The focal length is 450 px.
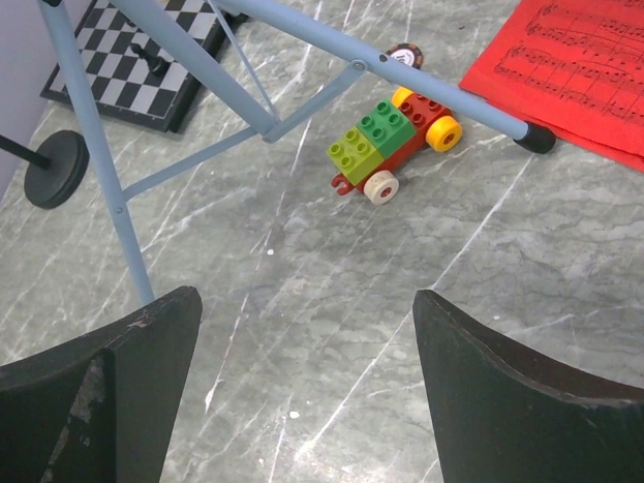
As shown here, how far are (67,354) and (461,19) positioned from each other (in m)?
0.42

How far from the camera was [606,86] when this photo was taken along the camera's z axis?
1.051 feet

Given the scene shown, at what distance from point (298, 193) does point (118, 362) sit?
0.34m

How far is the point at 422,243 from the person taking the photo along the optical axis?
35.0 centimetres

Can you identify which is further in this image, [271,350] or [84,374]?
[271,350]

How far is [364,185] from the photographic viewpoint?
0.37 metres

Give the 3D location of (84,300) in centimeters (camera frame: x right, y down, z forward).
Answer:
(-27.4, 6.8, 51.4)

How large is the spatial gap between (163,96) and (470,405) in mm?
529

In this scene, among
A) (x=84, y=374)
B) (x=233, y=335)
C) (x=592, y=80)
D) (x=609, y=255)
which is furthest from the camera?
(x=233, y=335)

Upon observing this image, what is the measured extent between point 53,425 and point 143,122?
0.52 m

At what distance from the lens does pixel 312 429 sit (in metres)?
0.34

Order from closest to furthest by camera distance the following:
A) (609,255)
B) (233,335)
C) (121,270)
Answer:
(609,255) < (233,335) < (121,270)

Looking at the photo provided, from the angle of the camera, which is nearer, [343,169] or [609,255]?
[609,255]

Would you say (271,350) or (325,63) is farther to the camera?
(325,63)

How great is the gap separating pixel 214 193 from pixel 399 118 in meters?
0.22

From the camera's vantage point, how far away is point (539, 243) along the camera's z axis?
31.2cm

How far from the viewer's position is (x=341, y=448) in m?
0.33

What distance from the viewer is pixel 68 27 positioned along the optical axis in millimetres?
239

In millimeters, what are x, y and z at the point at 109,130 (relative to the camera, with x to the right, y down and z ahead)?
(-284, -148, 595)

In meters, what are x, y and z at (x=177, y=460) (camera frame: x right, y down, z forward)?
(-0.127, 0.193, 0.392)

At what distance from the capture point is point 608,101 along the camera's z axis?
0.32 m

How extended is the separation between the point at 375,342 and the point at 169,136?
0.36 meters

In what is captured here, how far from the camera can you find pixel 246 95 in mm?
357
